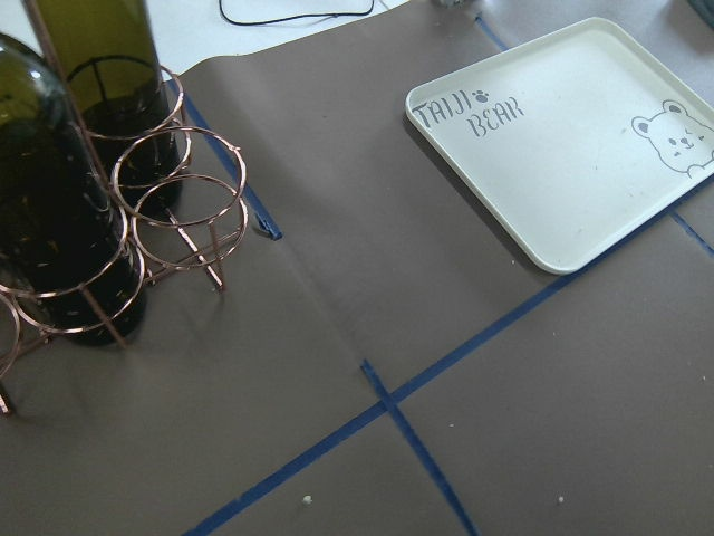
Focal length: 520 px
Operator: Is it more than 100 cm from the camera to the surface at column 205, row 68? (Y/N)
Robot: N
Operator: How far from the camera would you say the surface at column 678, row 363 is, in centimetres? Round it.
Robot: 49
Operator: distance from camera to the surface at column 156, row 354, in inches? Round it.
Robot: 16
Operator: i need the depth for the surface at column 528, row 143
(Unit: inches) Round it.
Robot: 23
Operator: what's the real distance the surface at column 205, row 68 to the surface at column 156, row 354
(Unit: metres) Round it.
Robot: 0.32
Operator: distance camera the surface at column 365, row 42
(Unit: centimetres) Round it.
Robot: 62
